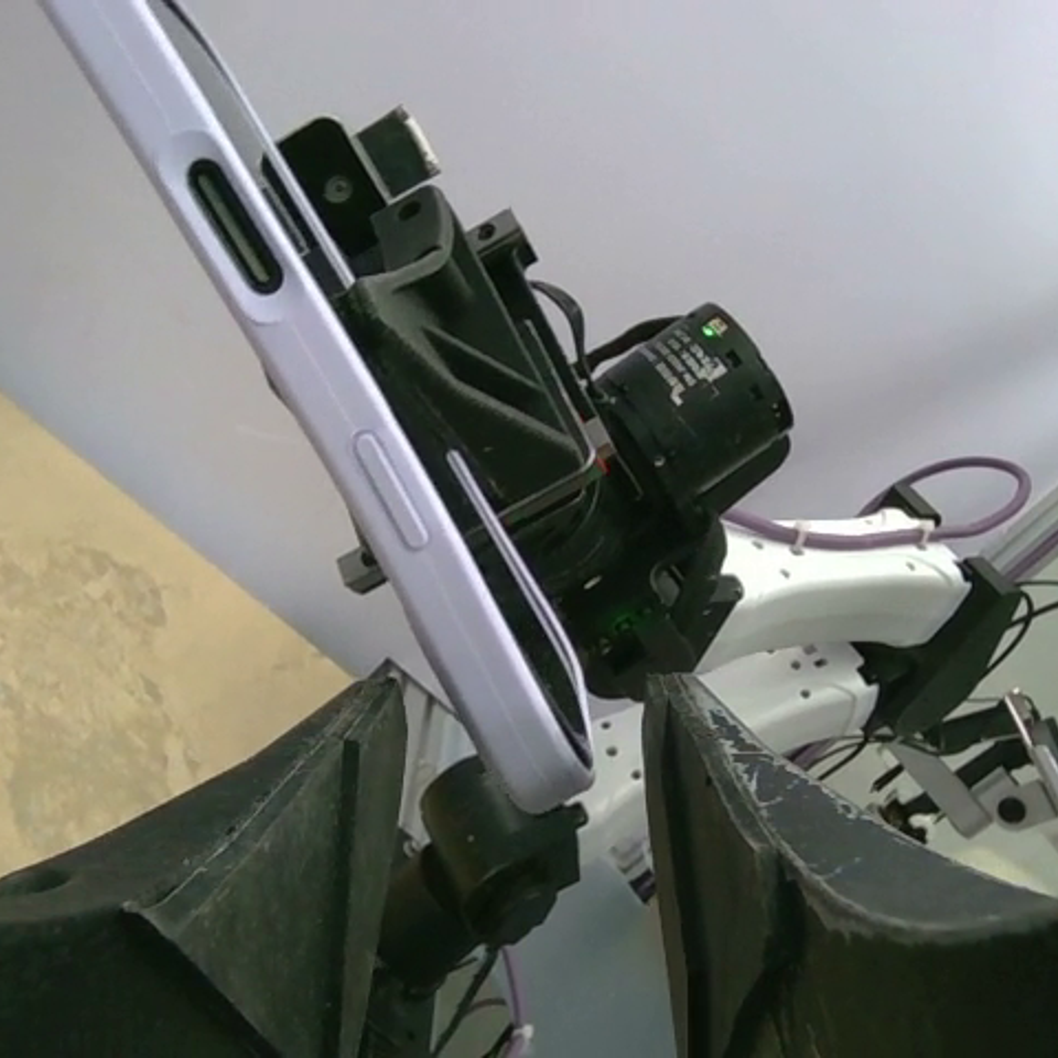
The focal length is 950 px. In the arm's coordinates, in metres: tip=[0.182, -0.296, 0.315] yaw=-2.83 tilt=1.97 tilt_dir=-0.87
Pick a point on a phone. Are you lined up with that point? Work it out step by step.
Phone: at (162, 82)
Going straight down, the gripper lands at: (526, 698)
Offset right in the image ≈ -0.094 m
Offset up in the image ≈ -0.003 m
Image right, in the arm's axes = (cos(yaw), sin(yaw)) = (cos(-2.83), sin(-2.83)) = (-0.952, -0.307)
Image up, in the arm's axes = (-sin(yaw), cos(yaw)) = (0.307, -0.952)
Move = offset right · image right + offset up · image up = -0.094 · (-0.952, -0.307) + (-0.003) · (0.307, -0.952) = (0.089, 0.032) m
New position = tip + move = (0.182, -0.296) + (0.089, 0.032) = (0.271, -0.264) m
Distance to move = √(0.089² + 0.032²) = 0.095 m
Lined up (within 0.02 m)? 0.095 ≥ 0.02, so no
